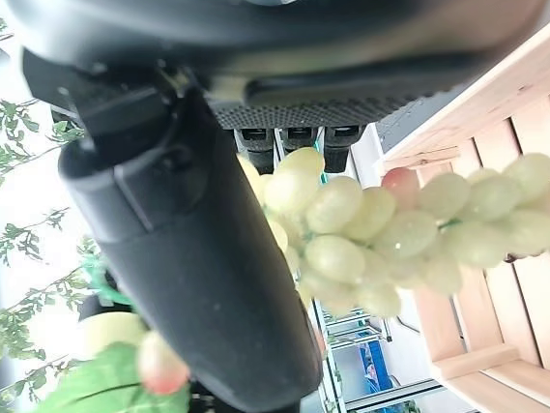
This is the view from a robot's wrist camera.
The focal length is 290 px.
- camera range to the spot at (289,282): 4 in
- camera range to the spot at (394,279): 5 in
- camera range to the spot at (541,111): 13 in
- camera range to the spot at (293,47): 2 in
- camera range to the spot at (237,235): 3 in
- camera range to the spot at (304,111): 3 in
